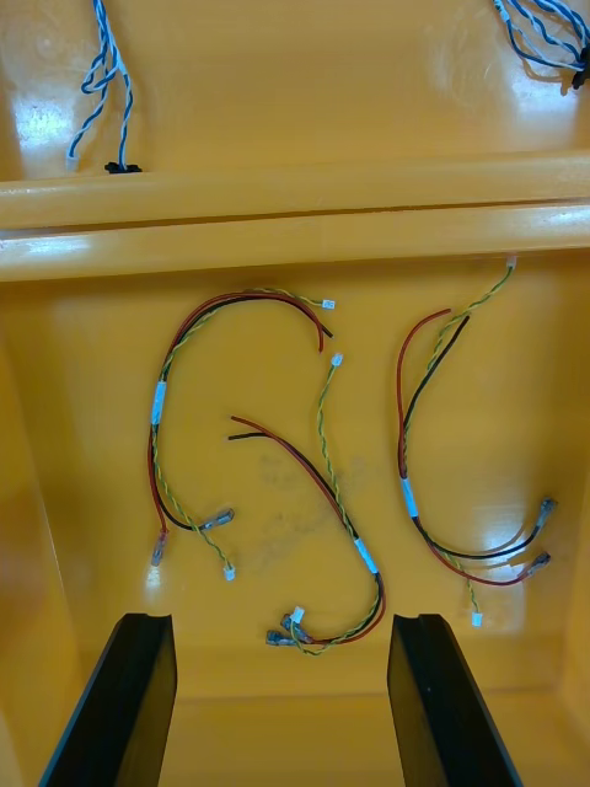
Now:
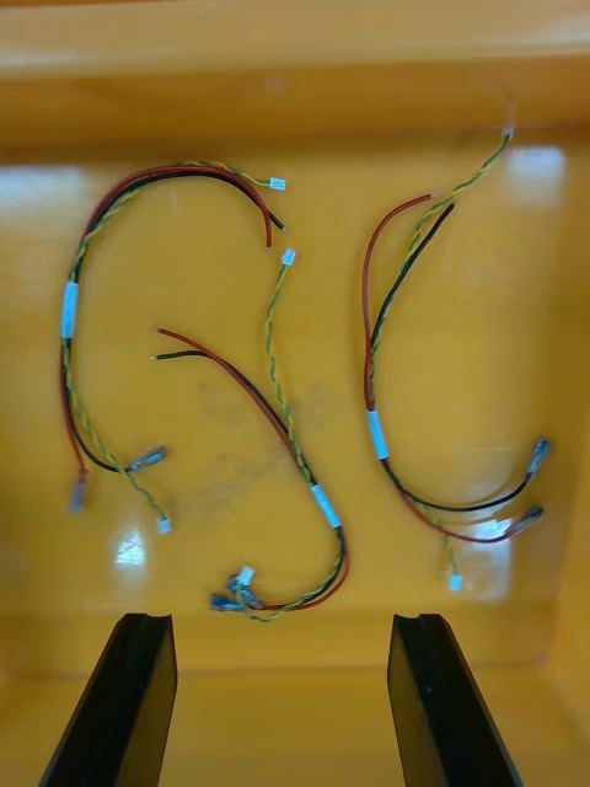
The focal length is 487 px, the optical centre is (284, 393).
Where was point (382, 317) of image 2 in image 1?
[413, 405]
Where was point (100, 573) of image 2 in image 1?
[174, 614]
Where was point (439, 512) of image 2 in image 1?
[462, 559]
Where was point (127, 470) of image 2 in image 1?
[201, 528]
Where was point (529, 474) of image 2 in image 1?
[537, 527]
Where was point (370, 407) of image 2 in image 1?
[403, 475]
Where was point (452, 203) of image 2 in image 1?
[468, 316]
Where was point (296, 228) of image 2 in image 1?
[343, 336]
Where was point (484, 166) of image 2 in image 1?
[493, 290]
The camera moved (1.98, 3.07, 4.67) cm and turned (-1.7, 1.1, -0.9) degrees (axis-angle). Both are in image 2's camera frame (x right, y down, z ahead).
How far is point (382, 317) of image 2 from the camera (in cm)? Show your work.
In image 1: (413, 405)
Lens distortion: small
Without the rotation = (413, 405) rotated by (1.7, -1.1, 0.9) degrees = (403, 392)
Shift in y = 392 - 317 = 75 px
Pixels from centre = 392 - 393 = -1 px
Depth = (focal length · move down - pixels from centre · move ahead) / shift = (487 · 3.07 - (-1) · 4.67) / 75 = (1495.09 - (-4.67)) / 75 = 1499.76 / 75 = 20.0 cm
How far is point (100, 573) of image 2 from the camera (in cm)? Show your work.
In image 1: (174, 614)
Lens distortion: small
Without the rotation = (174, 614) rotated by (1.7, -1.1, 0.9) degrees = (162, 596)
Shift in x = 162 - 100 = 62 px
Pixels from centre = 162 - 284 = -122 px
Depth = (focal length · move right - pixels from centre · move ahead) / shift = (487 · 1.98 - (-122) · 4.67) / 62 = (964.26 - (-569.74)) / 62 = 1534 / 62 = 24.7 cm
